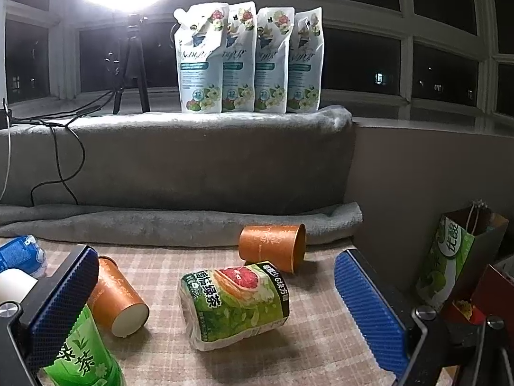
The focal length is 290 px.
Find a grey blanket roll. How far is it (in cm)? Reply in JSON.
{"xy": [155, 222], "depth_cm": 45.4}
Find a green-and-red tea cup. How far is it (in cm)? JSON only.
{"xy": [237, 304], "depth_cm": 24.5}
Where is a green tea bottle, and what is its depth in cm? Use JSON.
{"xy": [86, 361], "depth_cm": 16.5}
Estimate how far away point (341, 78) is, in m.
1.18
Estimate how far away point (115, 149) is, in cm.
45.8
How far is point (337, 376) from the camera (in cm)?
21.3
